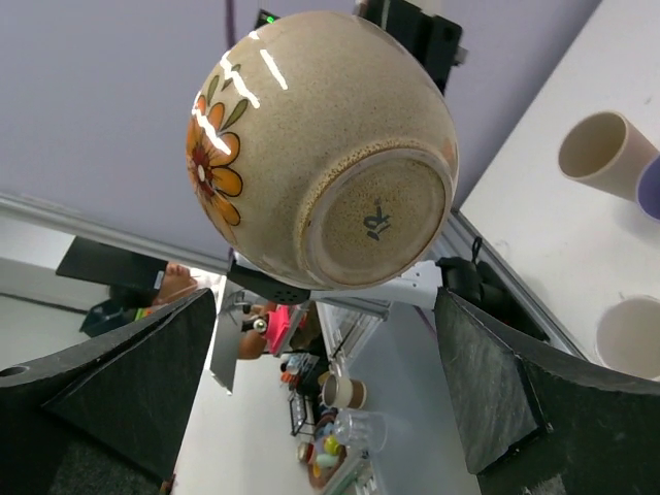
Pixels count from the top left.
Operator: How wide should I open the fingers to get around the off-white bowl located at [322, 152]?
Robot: Approx. 4.1 inches.
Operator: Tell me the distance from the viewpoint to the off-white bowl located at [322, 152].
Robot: Approx. 4.9 inches.
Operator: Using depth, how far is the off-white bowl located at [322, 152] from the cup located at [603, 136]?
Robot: Approx. 20.5 inches.
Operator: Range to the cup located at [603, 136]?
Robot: Approx. 19.9 inches.
